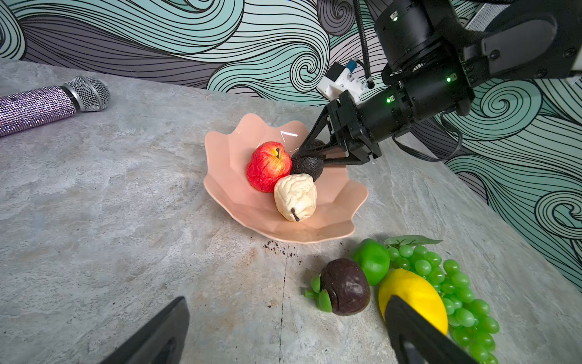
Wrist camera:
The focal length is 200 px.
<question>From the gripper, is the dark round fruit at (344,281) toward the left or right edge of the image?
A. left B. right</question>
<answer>B</answer>
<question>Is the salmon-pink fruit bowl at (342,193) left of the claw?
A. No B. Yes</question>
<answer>A</answer>
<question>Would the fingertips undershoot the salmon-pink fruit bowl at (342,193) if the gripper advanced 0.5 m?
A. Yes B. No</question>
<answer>B</answer>
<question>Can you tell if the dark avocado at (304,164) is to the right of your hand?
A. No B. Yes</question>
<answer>B</answer>
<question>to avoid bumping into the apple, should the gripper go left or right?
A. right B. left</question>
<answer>A</answer>
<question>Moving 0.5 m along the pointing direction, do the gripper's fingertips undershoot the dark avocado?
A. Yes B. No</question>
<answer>B</answer>
